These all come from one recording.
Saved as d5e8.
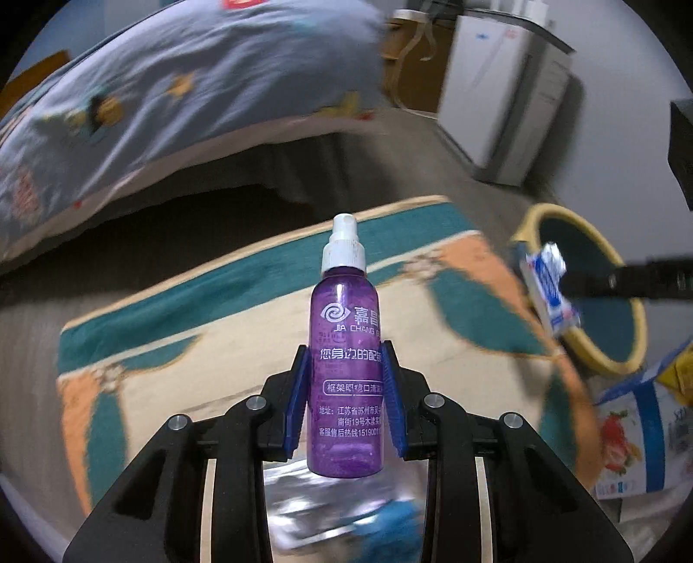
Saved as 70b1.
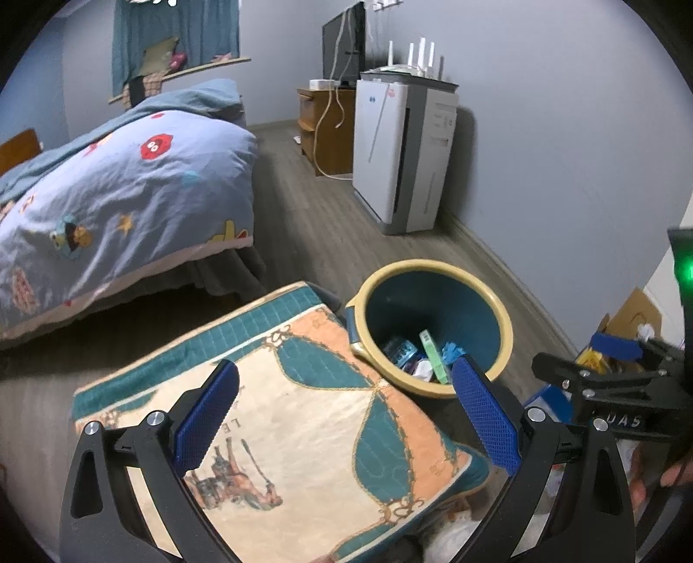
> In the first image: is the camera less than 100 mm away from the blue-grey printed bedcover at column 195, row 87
No
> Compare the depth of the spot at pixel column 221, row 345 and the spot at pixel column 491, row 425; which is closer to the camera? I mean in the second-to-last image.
Going with the spot at pixel column 491, row 425.
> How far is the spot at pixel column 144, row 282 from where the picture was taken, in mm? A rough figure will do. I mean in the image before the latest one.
479 mm.
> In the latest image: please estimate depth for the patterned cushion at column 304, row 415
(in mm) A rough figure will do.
The camera is 307 mm from the patterned cushion at column 304, row 415.
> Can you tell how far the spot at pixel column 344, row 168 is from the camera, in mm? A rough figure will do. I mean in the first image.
I'd estimate 484 mm.
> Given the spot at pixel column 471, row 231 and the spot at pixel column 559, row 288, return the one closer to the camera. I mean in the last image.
The spot at pixel column 559, row 288 is nearer.
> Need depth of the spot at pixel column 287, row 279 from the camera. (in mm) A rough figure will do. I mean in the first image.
Roughly 231 mm.
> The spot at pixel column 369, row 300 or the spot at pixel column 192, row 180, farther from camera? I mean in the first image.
the spot at pixel column 192, row 180
